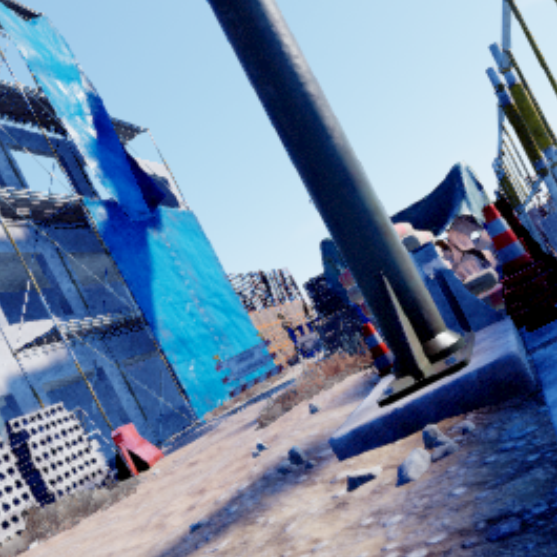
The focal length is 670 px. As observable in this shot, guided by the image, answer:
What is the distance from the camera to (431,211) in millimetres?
9366

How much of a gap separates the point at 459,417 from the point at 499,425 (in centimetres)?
42

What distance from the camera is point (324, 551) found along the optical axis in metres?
2.03

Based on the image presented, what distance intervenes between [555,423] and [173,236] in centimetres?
2501

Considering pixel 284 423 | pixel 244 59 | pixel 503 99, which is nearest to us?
pixel 503 99

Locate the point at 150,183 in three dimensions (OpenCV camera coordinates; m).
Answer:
(-4.55, -3.34, 25.65)

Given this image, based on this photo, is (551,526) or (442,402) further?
(442,402)

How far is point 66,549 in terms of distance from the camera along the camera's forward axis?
6.08 metres

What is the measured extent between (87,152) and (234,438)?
16647 mm

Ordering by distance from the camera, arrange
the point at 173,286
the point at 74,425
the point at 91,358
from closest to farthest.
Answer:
1. the point at 74,425
2. the point at 91,358
3. the point at 173,286

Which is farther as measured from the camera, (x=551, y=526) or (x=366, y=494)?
(x=366, y=494)

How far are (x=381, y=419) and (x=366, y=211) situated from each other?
1.18 m

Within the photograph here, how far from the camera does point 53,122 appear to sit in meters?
25.8

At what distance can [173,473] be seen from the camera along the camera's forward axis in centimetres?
854

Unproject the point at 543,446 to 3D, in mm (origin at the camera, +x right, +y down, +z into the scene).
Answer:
(798, 509, 1912)

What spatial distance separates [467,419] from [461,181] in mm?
6749

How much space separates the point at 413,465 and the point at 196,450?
8344mm

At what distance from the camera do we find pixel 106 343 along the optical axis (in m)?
22.0

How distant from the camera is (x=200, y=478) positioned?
674 cm

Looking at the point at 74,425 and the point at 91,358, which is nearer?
the point at 74,425

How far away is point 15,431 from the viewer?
36.9 ft

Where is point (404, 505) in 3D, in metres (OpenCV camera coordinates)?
(0.40, 0.72, 2.05)

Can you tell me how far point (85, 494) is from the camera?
1004 centimetres
